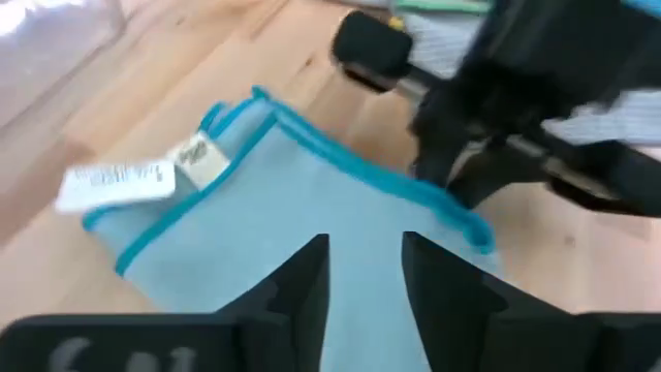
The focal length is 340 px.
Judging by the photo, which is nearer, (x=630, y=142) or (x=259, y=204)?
(x=259, y=204)

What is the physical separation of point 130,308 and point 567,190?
25.8 centimetres

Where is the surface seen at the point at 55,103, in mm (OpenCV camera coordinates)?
(-187, -57, 223)

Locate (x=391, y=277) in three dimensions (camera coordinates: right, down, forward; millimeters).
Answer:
(33, 50, 189)

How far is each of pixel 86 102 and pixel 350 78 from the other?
18.1 cm

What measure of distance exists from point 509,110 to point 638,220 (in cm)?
15.4

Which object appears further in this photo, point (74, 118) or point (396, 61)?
point (74, 118)

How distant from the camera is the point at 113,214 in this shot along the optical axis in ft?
0.615

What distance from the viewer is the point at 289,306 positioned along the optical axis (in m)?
0.061

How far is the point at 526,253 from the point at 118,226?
0.242 metres

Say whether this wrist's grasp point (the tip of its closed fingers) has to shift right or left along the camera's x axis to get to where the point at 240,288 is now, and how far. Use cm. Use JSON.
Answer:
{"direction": "left", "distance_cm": 5.9}

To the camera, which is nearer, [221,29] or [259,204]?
[259,204]

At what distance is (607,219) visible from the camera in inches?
9.02

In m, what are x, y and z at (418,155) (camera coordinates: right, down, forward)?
(0.053, -0.021, 0.209)

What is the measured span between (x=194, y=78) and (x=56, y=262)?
15.1 centimetres

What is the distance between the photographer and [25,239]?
175mm

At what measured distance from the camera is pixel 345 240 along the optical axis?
0.646 ft

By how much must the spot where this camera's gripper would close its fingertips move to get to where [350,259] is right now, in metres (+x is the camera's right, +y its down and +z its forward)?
(0.000, 0.021, 0.082)

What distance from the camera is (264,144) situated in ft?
0.742

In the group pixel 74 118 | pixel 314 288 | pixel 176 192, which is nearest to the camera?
pixel 314 288

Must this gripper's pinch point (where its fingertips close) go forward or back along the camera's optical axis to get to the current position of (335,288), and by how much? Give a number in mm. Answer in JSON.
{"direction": "forward", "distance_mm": 73}

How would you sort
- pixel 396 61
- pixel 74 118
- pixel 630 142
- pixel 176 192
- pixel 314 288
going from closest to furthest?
pixel 314 288 → pixel 396 61 → pixel 176 192 → pixel 74 118 → pixel 630 142

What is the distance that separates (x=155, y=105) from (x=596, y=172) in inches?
10.72

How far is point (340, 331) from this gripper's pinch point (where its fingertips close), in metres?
0.082

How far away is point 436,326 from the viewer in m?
0.079

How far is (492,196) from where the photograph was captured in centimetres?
22.7

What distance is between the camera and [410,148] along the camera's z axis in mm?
241
